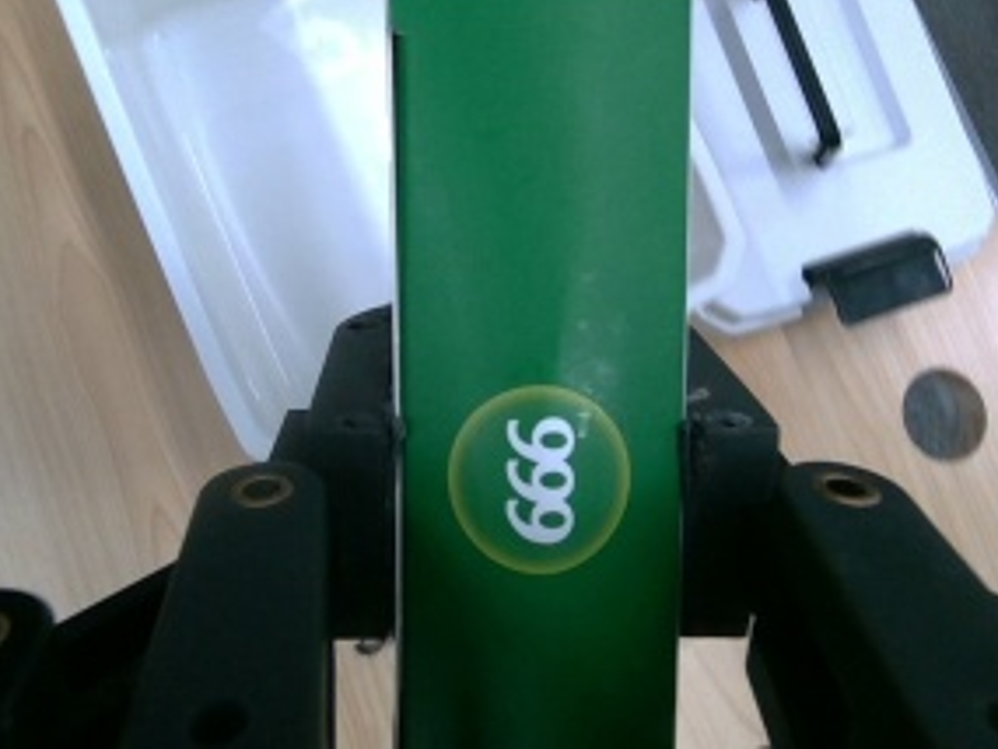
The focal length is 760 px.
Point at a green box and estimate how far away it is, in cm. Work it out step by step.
Position in the image: (537, 50)
Edges: (400, 357), (681, 357)
Apparent size = 681 − 400 = 281 px
Actual size ≈ 2.8 cm
Depth = focal length × actual size ÷ apparent size = 760 × 2.8 ÷ 281 = 7.6 cm
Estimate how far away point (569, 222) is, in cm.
7.5
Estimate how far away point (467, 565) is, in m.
0.078
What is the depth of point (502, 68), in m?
0.074
